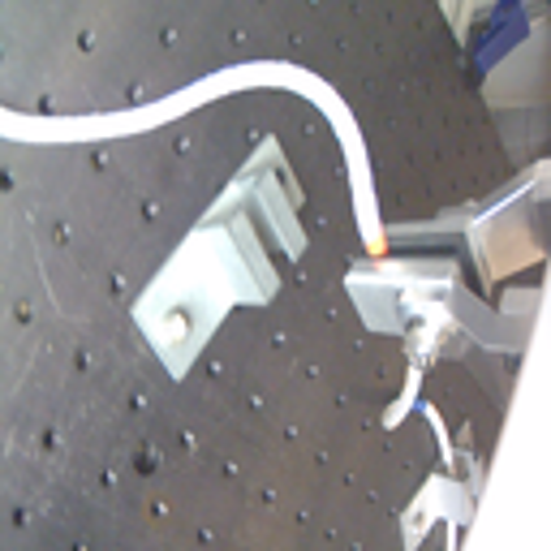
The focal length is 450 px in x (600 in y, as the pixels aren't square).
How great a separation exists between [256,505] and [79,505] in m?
0.082

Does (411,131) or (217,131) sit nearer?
(217,131)

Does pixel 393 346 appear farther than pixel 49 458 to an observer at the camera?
Yes

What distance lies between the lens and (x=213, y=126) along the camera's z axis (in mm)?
187

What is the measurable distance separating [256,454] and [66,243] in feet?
0.354

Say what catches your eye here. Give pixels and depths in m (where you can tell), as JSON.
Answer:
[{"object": "fixture", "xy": [217, 264], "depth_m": 0.181}, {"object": "cable", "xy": [281, 88]}]

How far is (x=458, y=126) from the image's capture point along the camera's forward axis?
1.033 ft

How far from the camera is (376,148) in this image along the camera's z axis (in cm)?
25.3

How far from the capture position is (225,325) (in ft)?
0.626

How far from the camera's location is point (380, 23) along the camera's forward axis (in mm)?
259

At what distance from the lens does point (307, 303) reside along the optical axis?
21.9 centimetres

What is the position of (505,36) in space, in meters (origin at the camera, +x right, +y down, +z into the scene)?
(0.190, -0.145, 0.317)

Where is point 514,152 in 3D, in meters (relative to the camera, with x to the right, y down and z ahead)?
(0.496, -0.187, 0.826)

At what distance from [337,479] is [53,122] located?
0.188m

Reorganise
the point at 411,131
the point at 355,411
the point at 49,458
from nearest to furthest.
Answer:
the point at 49,458 → the point at 355,411 → the point at 411,131

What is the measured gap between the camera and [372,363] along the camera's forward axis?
0.249 m

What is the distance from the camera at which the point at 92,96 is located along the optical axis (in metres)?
0.155

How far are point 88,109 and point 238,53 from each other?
0.240 feet
